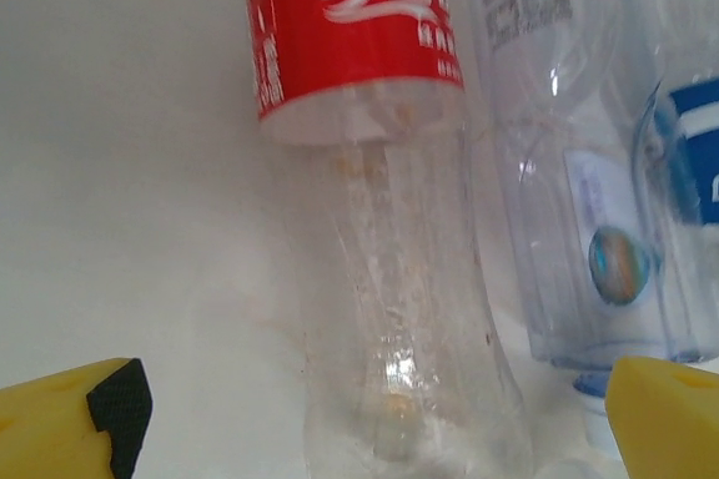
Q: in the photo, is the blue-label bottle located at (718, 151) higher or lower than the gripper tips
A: Higher
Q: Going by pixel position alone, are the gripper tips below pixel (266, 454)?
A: No
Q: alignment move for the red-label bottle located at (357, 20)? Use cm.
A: Left 0.5cm and up 6.0cm
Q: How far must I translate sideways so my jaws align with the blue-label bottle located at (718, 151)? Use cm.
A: Right 10.6cm
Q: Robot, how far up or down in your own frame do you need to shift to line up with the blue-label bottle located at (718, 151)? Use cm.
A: Up 2.0cm
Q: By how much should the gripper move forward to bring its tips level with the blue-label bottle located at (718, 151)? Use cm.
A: 7.4cm
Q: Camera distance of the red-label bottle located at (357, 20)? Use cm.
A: 12.1cm
